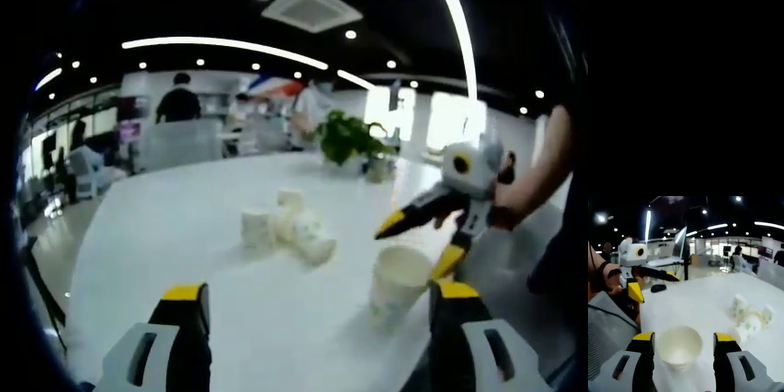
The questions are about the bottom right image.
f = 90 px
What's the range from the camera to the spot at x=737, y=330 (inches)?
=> 6.8
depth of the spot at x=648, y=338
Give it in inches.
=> 3.3
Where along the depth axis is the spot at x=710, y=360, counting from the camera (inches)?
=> 6.1
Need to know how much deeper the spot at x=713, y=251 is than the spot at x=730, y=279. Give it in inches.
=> 171.1
